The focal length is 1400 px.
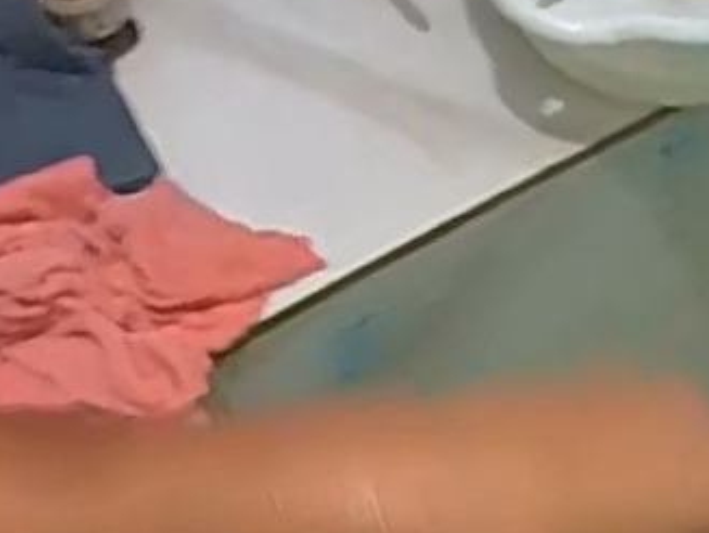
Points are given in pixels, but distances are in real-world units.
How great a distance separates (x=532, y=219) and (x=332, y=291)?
114 millimetres

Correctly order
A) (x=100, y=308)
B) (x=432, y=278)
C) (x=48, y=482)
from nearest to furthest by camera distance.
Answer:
(x=48, y=482) → (x=100, y=308) → (x=432, y=278)

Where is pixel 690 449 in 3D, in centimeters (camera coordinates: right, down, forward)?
(8.2, 4.5, 33.9)

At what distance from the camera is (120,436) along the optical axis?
34.1 cm

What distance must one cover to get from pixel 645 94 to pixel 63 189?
0.268m

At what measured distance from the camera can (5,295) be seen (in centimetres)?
54.9

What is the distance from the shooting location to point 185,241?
585 millimetres

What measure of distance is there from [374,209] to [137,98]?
0.140 metres

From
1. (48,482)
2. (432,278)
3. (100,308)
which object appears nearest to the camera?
(48,482)

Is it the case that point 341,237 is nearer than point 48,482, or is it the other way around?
point 48,482

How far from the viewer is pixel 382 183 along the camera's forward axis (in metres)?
0.612

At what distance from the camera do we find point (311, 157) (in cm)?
62.6

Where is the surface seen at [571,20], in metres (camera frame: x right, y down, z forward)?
(0.091, -0.104, 0.581)

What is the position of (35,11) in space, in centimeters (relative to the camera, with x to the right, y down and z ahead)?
(-14.7, -11.8, 65.2)

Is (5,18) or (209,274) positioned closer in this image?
(209,274)

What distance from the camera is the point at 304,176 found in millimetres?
620

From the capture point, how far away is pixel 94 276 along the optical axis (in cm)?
56.8

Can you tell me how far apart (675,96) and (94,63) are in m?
0.272

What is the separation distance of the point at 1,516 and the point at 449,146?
342mm

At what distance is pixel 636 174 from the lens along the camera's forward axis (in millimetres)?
676

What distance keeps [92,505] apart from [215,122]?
345 mm

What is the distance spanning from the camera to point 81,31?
65.4cm

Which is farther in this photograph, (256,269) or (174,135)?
(174,135)
